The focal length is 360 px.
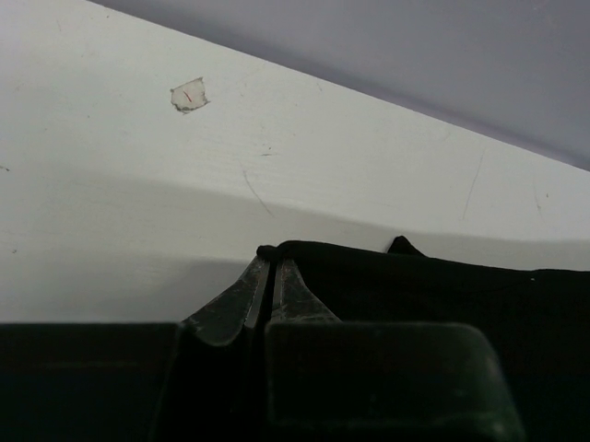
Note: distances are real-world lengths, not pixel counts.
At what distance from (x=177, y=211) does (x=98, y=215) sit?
0.048 metres

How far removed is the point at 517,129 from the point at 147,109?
37.4cm

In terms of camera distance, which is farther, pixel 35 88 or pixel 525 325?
pixel 525 325

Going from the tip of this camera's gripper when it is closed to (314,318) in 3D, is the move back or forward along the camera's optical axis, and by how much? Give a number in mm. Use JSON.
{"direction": "back", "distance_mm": 66}

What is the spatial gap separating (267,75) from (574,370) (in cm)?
37.0

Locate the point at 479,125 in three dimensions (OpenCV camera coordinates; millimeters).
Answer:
(206, -106, 385)

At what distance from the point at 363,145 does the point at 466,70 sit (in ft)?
0.351

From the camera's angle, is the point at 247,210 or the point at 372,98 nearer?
the point at 247,210

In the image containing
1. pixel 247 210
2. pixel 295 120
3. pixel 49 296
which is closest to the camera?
pixel 49 296

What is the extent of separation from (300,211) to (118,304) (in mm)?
141

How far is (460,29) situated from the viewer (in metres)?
0.264

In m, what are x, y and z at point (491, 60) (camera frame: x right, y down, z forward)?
(0.166, -0.134, 0.292)

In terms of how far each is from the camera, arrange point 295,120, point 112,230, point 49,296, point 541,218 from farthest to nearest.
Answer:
point 541,218
point 295,120
point 112,230
point 49,296

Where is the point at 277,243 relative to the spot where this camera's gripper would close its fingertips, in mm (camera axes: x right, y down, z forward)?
(-2, -3, 116)

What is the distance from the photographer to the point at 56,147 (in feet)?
0.724

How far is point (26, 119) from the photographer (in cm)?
21.7

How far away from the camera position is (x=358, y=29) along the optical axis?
0.271 metres

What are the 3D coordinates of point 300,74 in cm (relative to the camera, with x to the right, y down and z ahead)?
(1.1, -12.7, 30.5)

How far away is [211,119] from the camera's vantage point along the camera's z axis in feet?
0.869

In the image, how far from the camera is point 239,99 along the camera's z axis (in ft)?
0.908

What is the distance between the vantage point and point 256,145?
0.275m

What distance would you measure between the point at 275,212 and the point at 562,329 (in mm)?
284

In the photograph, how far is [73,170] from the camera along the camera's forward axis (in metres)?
0.222

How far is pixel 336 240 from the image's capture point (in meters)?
0.285

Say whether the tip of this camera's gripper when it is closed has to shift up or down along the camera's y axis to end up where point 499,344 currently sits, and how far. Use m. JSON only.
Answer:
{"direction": "down", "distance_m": 0.086}

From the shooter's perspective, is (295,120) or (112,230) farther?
(295,120)

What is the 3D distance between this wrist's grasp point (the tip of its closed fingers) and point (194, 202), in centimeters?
11.9
